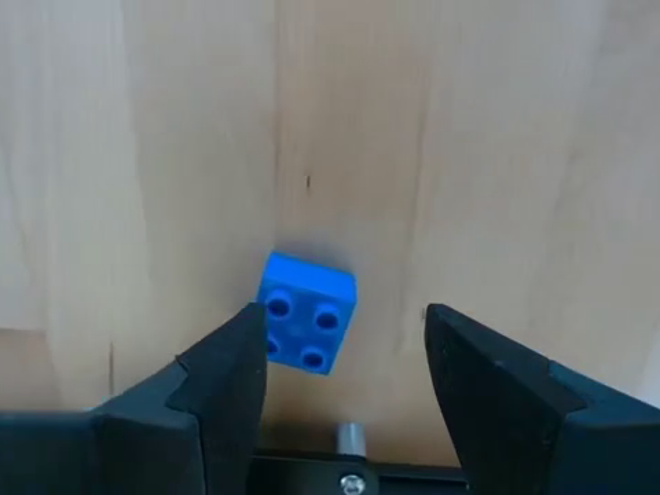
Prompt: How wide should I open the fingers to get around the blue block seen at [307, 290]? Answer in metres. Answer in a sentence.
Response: The breadth of the blue block seen at [307, 290] is about 0.028 metres.

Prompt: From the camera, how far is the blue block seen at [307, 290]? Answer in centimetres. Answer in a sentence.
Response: From where the picture was taken, the blue block seen at [307, 290] is about 13.7 centimetres away.

